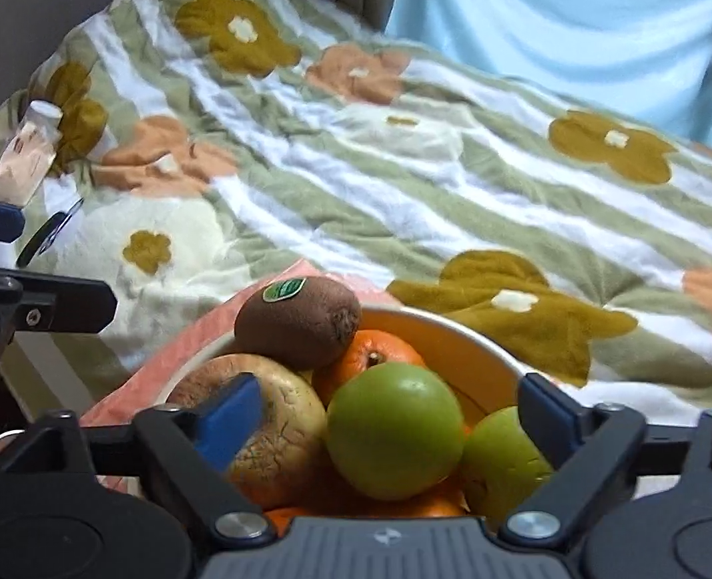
Measure the straight-line distance from pixel x=19, y=348 to the fruit-filled bowl at x=473, y=353.

The distance is about 0.638 m.

What depth does the camera see the fruit-filled bowl at x=473, y=353 at?

About 0.253 m.

How far does the camera sit from pixel x=640, y=376?

It's 0.491 m away.

How much distance separates the camera from pixel x=39, y=447?

The depth is 0.076 m.

